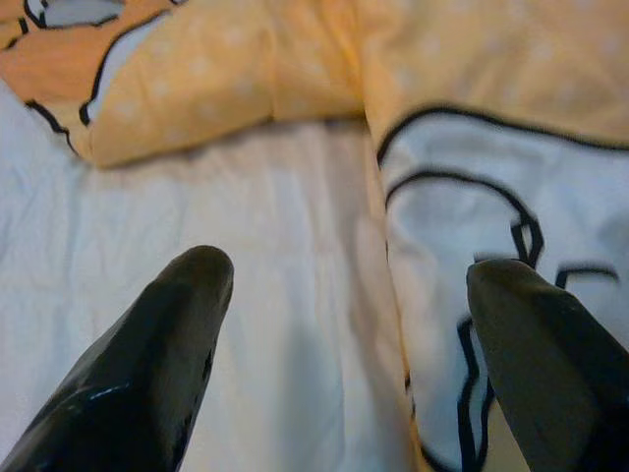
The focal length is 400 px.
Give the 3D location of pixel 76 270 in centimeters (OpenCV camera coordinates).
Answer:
(-13.0, 1.7, 21.5)

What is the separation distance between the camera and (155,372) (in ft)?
0.197

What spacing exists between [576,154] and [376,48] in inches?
4.38

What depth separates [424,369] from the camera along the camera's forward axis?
5.99 inches

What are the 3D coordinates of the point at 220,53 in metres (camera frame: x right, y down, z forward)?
(-0.052, -0.099, 0.213)

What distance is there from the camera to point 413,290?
15.8cm

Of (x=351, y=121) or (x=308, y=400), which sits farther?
(x=351, y=121)

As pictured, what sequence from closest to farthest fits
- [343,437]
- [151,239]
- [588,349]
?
[588,349] → [343,437] → [151,239]

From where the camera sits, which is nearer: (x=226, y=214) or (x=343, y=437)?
(x=343, y=437)

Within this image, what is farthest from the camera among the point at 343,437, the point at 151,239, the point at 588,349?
the point at 151,239

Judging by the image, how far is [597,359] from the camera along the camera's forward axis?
0.203 feet

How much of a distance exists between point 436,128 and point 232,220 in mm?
114

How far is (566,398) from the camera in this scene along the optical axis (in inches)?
2.52

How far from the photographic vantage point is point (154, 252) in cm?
21.5

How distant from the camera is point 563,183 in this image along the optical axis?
0.191 m

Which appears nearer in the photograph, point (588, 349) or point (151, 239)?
point (588, 349)

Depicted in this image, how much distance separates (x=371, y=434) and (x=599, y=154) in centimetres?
17.3

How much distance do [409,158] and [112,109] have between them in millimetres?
171

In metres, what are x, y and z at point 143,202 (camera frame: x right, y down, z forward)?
(-0.101, -0.021, 0.234)

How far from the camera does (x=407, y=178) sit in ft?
0.562

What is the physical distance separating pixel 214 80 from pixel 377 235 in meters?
0.120

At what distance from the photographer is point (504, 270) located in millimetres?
90

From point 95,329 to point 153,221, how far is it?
0.209 ft
